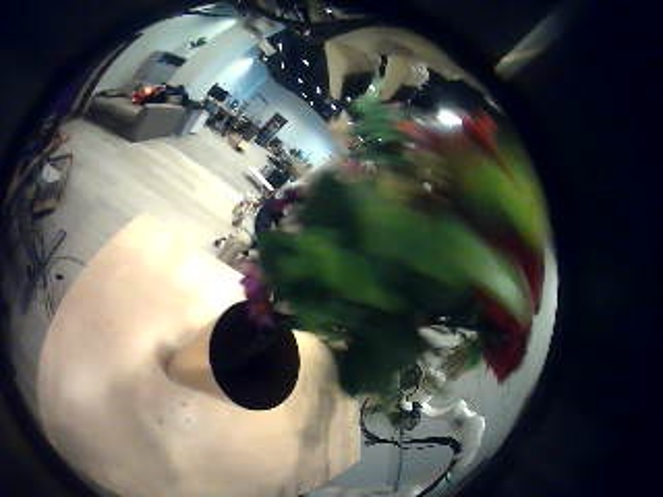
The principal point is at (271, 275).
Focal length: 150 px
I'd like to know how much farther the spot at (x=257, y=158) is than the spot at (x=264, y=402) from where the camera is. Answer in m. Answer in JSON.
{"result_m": 4.37}
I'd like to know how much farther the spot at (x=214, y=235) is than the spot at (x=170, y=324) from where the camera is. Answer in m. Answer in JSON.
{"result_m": 1.28}
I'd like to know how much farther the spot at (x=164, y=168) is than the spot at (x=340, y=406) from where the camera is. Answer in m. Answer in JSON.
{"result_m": 0.89}
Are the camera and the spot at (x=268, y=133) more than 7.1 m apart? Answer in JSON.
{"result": false}
